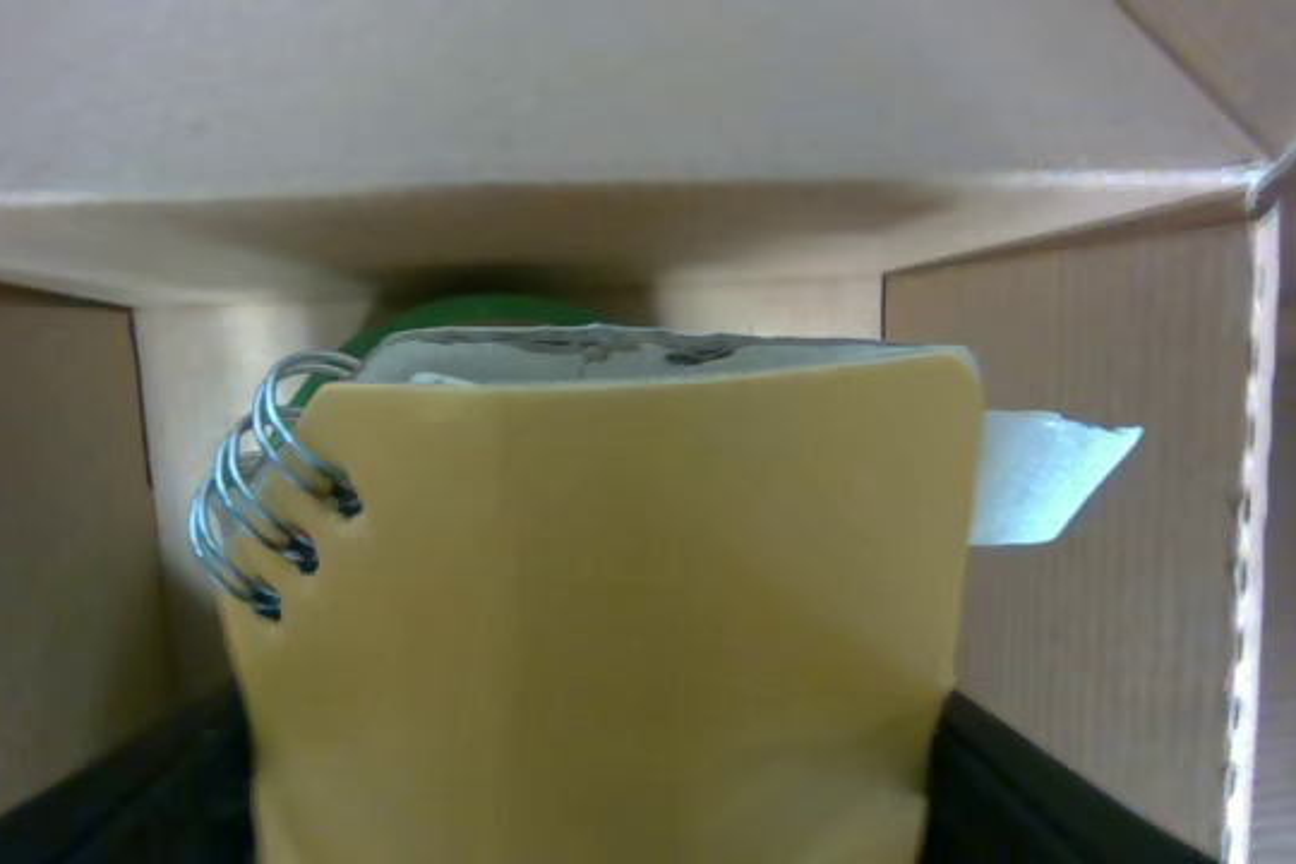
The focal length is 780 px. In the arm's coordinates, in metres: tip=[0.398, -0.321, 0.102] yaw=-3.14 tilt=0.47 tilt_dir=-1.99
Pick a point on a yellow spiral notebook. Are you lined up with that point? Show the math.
Yellow spiral notebook: at (594, 627)
Spot straight below the gripper: (569, 706)
Offset right in the picture ≈ -0.004 m
Offset up in the picture ≈ 0.018 m
Picture right, in the arm's axes = (cos(yaw), sin(yaw)) = (cos(-3.14), sin(-3.14)) = (-1.000, -0.002)
Picture up, in the arm's axes = (-sin(yaw), cos(yaw)) = (0.002, -1.000)
Move = offset right * picture right + offset up * picture up = -0.004 * (-1.000, -0.002) + 0.018 * (0.002, -1.000) = (0.004, -0.018) m
New position = tip + move = (0.398, -0.321) + (0.004, -0.018) = (0.402, -0.339) m
Length of the move = sqrt(0.004^2 + (-0.018)^2) = 0.018 m
Lined up (within 0.02 m)? 0.018 < 0.02, so yes
